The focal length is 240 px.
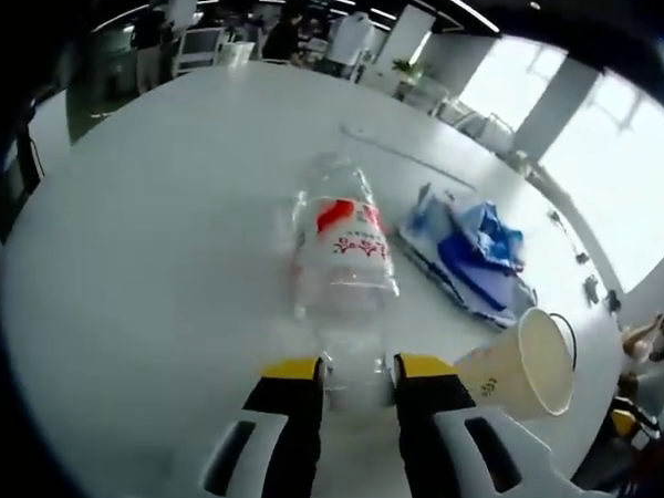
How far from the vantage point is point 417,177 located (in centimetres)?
33.1

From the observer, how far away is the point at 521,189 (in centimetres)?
70.8

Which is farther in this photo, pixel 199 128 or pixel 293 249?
pixel 199 128

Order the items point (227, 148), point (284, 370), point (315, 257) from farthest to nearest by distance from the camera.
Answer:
point (227, 148) → point (315, 257) → point (284, 370)

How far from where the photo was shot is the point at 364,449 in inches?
3.84

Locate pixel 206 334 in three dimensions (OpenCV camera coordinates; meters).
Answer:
(-0.074, 0.049, 0.116)

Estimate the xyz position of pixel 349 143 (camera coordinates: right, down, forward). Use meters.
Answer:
(0.023, -0.159, 0.329)

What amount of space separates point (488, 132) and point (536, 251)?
6.314 feet

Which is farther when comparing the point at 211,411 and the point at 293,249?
the point at 293,249

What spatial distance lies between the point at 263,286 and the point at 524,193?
99.7 centimetres

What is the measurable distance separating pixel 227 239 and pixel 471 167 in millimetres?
607

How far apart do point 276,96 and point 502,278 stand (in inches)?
19.52

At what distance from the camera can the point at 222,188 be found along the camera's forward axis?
0.192 metres

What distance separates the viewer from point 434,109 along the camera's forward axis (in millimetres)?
2550

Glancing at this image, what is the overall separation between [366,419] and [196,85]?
61.4cm

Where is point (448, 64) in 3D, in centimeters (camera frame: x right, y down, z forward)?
(235.0, -399.3, 339.3)

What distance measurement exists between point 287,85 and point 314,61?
228.4 centimetres

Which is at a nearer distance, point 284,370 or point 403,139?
point 284,370

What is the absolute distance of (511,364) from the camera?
0.243ft

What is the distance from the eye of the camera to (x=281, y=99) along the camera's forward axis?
0.390 metres

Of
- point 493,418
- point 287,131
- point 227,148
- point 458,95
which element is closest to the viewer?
point 493,418

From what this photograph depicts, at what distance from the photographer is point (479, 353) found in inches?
3.90

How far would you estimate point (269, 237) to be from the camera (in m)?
0.175
